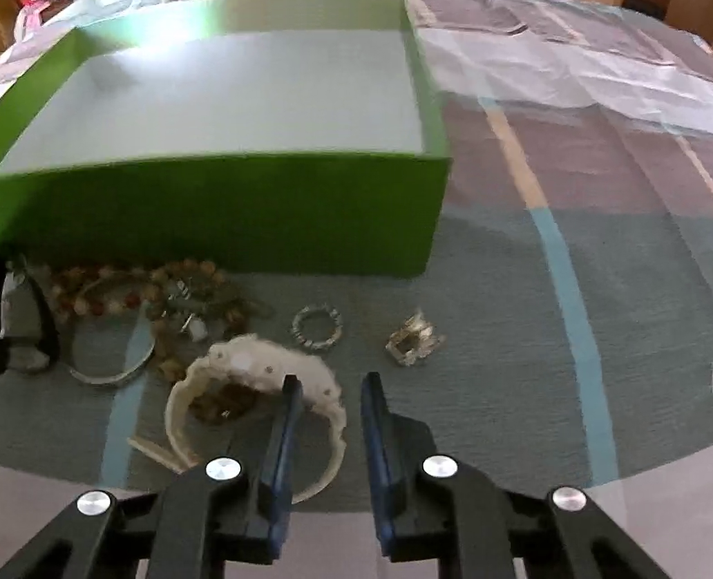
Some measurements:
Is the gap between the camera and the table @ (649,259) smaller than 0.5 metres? yes
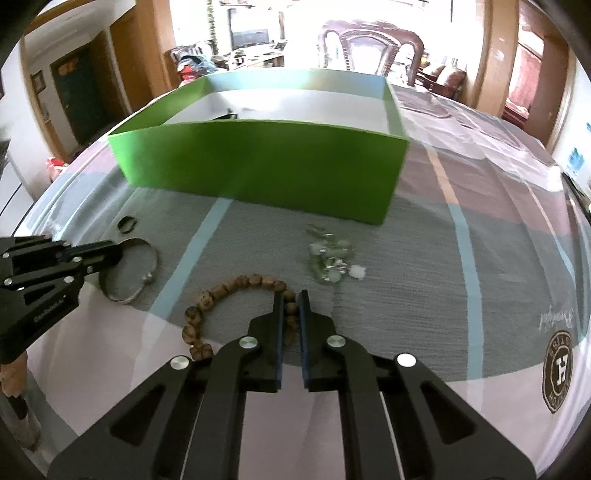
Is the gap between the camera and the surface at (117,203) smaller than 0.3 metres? yes
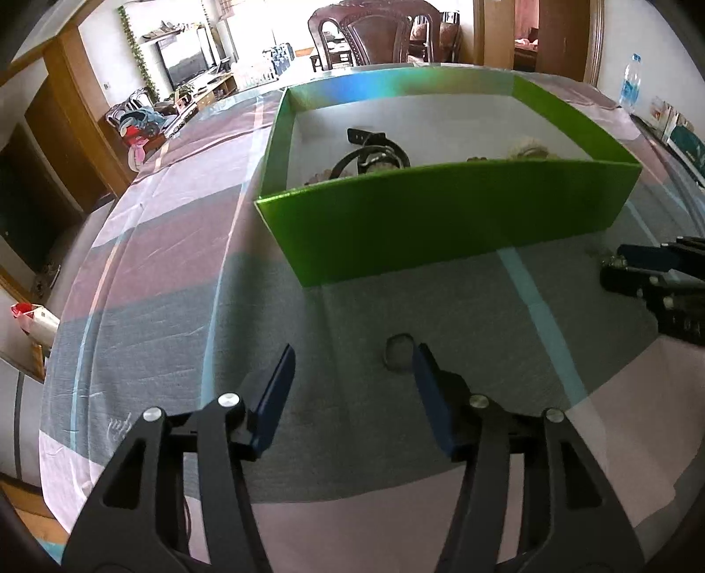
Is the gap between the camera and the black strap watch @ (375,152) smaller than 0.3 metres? yes
